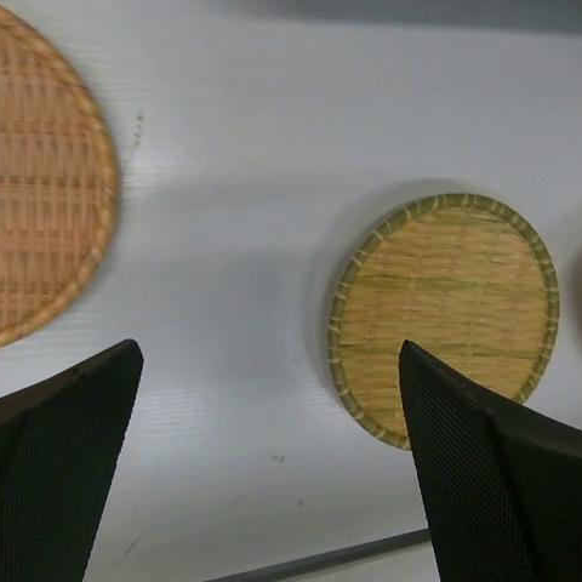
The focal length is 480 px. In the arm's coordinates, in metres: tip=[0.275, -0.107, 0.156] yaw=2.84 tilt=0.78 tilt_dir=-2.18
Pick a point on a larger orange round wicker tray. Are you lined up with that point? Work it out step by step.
Larger orange round wicker tray: at (10, 175)
Going straight down, the gripper lands at: (206, 288)
Gap right in the image: about -0.101 m
Gap up in the image: about 0.062 m
Image right, in the arm's axes = (cos(yaw), sin(yaw)) = (cos(2.84), sin(2.84)) = (-0.955, 0.297)
Image up, in the arm's axes = (-sin(yaw), cos(yaw)) = (-0.297, -0.955)
Move = gap right * image right + gap up * image up = -0.101 * (-0.955, 0.297) + 0.062 * (-0.297, -0.955) = (0.078, -0.089) m
Target = tip + move = (0.275, -0.107) + (0.078, -0.089) = (0.353, -0.196) m
Distance to move = sqrt(0.078^2 + (-0.089)^2) = 0.118 m
Lined up (within 0.02 m)? 0.118 >= 0.02, so no
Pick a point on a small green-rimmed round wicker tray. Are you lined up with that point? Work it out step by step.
Small green-rimmed round wicker tray: at (454, 275)
Going straight down, the gripper lands at: (206, 288)
Gap right in the image: about 0.165 m
Gap up in the image: about 0.005 m
Image right, in the arm's axes = (cos(yaw), sin(yaw)) = (cos(2.84), sin(2.84)) = (-0.955, 0.297)
Image up, in the arm's axes = (-sin(yaw), cos(yaw)) = (-0.297, -0.955)
Move = gap right * image right + gap up * image up = 0.165 * (-0.955, 0.297) + 0.005 * (-0.297, -0.955) = (-0.159, 0.044) m
Target = tip + move = (0.275, -0.107) + (-0.159, 0.044) = (0.116, -0.063) m
Distance to move = sqrt((-0.159)^2 + 0.044^2) = 0.165 m
Lined up (within 0.02 m)? 0.165 >= 0.02, so no
